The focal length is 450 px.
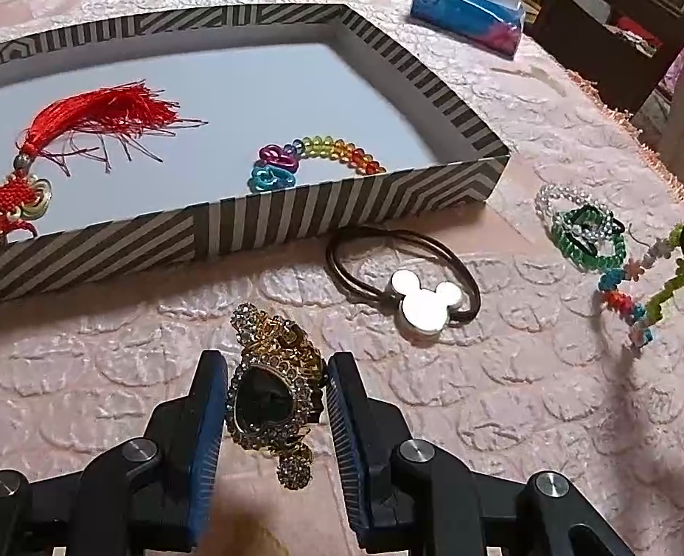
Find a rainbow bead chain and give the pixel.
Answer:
(318,147)

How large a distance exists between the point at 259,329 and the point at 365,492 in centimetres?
6.4

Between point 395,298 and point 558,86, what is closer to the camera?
point 395,298

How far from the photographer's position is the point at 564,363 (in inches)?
8.32

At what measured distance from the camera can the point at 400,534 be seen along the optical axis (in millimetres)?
70

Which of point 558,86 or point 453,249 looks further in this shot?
point 558,86

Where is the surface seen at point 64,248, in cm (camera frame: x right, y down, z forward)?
(-10.9, -1.1, 15.5)

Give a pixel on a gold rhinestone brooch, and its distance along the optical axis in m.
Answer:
(270, 404), 0.114 m

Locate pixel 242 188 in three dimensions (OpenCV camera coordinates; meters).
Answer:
(-0.053, -0.048, 0.234)

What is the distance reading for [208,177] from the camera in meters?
0.235

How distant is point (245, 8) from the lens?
317 millimetres

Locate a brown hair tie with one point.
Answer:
(421, 293)

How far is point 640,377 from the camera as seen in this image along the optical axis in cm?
21.6

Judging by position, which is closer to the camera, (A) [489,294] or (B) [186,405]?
(B) [186,405]

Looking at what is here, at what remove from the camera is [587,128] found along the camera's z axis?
38.5 cm

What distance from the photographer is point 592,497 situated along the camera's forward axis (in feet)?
0.554

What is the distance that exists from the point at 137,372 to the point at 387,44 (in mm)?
294

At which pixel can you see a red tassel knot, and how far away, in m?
[86, 110], 0.244 m

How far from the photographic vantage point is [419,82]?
30.1 centimetres

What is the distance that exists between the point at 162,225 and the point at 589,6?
3.620 meters

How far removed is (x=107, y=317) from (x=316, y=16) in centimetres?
31.2

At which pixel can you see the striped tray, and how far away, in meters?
[200,234], 0.186 meters
